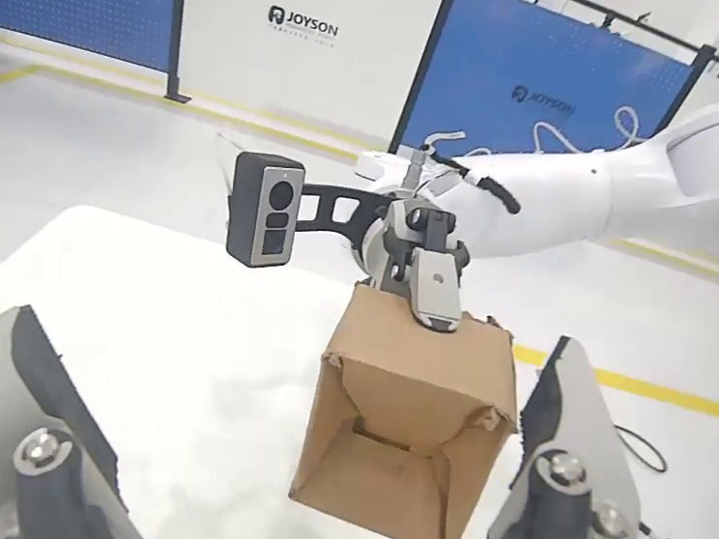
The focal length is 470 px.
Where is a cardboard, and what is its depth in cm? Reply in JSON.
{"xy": [416, 411], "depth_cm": 19.1}
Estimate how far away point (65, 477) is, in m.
0.074
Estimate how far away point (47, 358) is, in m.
0.099
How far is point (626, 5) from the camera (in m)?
4.254
